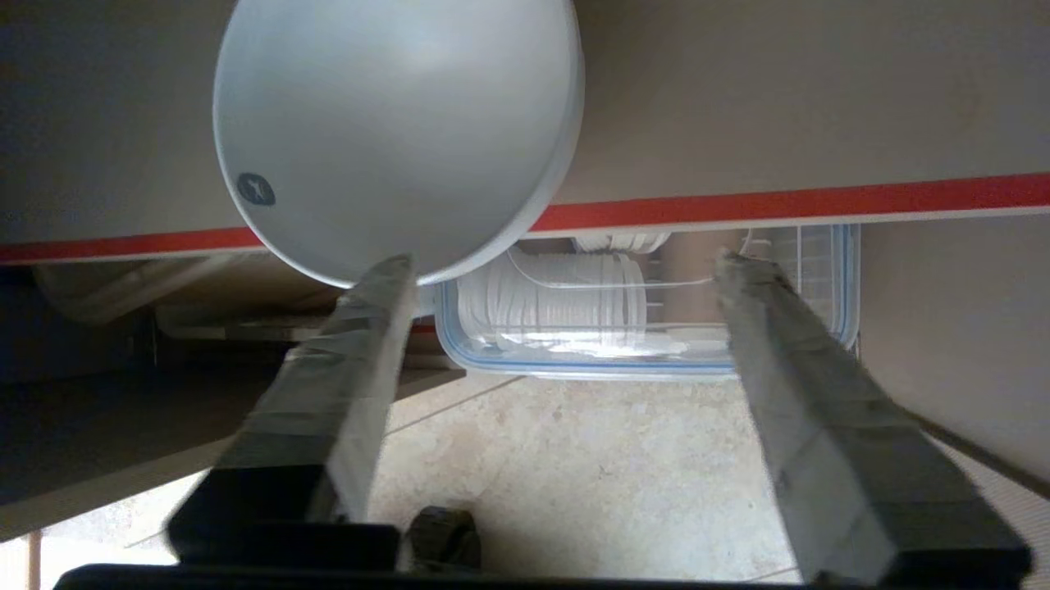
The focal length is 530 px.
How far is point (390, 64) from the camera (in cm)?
19.7
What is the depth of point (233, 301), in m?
0.51
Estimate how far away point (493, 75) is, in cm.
18.6
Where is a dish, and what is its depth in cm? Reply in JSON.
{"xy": [394, 139], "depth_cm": 19.9}
